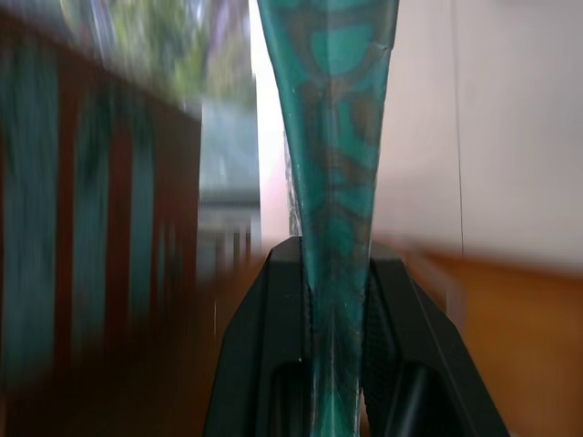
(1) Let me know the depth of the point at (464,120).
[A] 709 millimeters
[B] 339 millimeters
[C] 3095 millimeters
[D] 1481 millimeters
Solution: B
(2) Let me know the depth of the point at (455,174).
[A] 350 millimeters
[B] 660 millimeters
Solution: A
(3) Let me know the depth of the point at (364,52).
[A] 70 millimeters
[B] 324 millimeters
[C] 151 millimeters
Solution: A
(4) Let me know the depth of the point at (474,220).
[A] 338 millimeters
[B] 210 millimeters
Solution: A
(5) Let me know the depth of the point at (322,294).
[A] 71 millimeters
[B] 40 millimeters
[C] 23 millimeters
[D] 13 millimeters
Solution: A
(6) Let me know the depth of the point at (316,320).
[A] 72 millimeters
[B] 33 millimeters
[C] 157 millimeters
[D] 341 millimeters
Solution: A
